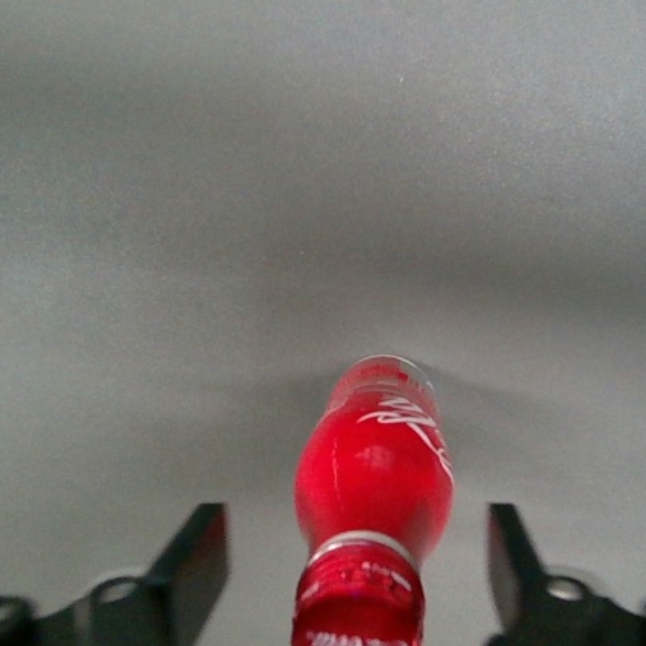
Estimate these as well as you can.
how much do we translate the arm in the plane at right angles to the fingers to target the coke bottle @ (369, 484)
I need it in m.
right: 0.005, up: 0.014
